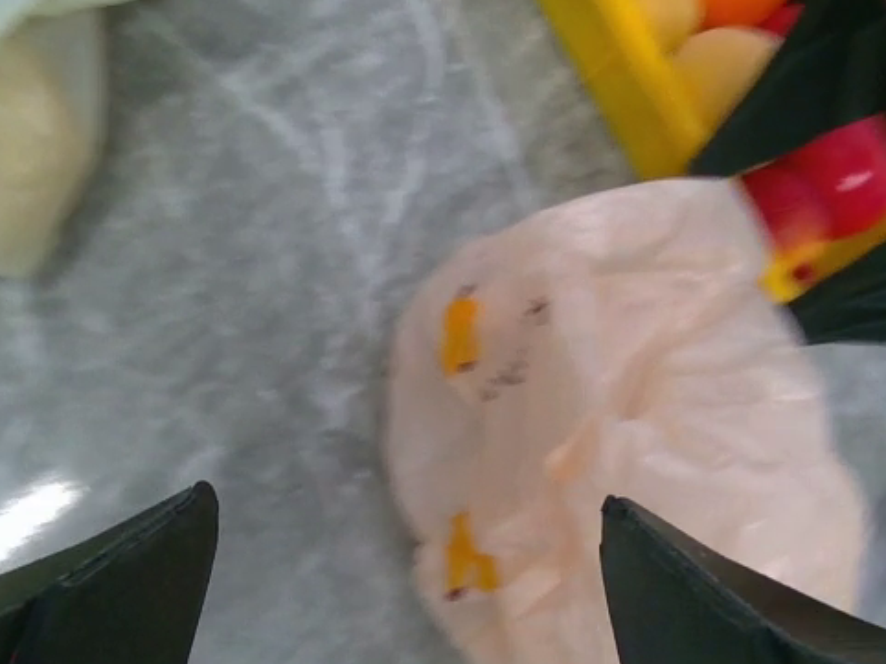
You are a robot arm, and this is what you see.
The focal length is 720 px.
With the camera turning rightward, would whatever is at the centre of the current view leave the shot earlier or later than the yellow tray seen at (627,70)?
(A) later
(B) earlier
Answer: B
Would a gripper nudging the yellow tray seen at (627,70) straight to the image's vertical midline push it left or right?
(A) right
(B) left
Answer: B
